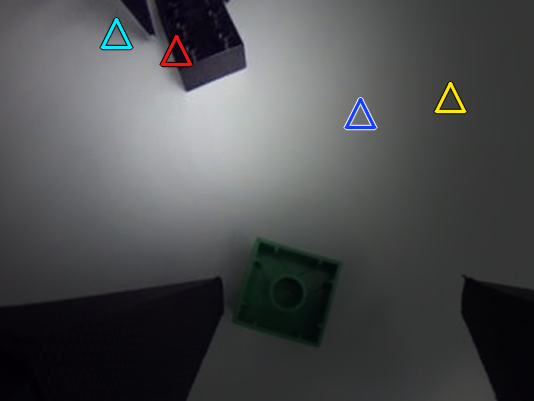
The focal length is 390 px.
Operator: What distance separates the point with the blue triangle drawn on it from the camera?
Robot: Somewhere near 17.4 cm.
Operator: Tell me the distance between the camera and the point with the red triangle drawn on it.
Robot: Estimated at 16.6 cm.
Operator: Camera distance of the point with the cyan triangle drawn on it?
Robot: Maybe 19.1 cm.
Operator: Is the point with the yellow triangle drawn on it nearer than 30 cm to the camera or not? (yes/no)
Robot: yes
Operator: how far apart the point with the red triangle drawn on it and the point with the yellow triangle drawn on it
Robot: My estimate is 13.3 cm.
